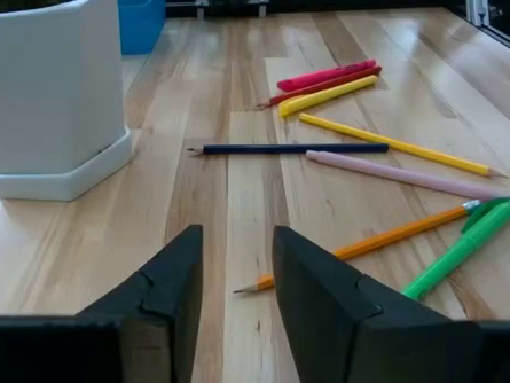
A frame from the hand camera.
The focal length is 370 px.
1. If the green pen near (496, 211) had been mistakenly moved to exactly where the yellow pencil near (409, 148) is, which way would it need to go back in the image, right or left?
right
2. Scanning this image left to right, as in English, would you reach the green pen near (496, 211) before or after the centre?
after
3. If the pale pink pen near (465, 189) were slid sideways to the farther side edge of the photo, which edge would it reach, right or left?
left
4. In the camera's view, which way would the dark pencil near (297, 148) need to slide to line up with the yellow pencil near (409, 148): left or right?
right
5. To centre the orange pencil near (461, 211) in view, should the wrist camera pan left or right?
right
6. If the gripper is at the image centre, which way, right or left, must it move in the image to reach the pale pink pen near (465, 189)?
right
